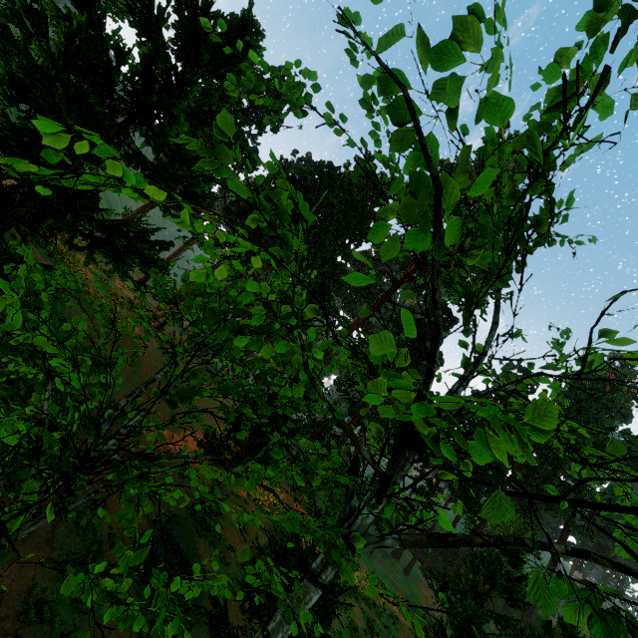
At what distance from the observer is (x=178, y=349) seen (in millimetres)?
4699

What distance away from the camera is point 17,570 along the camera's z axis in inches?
276

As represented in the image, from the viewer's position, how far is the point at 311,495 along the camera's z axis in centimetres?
355

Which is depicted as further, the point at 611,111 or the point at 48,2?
the point at 48,2

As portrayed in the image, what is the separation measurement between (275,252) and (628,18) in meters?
3.67

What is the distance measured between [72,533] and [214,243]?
931 cm

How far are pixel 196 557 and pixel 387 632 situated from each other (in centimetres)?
1932

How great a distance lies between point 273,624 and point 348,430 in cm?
281

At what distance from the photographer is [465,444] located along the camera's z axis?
3465 mm

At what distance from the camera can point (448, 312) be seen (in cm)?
4372

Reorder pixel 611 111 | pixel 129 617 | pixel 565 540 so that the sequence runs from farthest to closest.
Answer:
pixel 565 540, pixel 129 617, pixel 611 111

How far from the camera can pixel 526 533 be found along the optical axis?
46.1m

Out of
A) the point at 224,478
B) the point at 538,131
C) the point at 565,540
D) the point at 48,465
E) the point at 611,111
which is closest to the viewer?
the point at 538,131

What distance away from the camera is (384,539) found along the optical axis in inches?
187

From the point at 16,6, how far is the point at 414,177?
9.54 metres

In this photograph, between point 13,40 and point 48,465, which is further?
point 48,465

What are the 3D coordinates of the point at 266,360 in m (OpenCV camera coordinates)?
(-0.92, 0.73, 5.64)

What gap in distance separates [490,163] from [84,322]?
6532mm

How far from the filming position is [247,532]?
18.3 meters

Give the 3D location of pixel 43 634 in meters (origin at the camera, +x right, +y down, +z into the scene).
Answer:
(-5.56, 6.37, 6.44)

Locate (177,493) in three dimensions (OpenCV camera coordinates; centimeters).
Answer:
(-226, 280, 511)

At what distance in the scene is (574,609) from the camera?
9.89ft
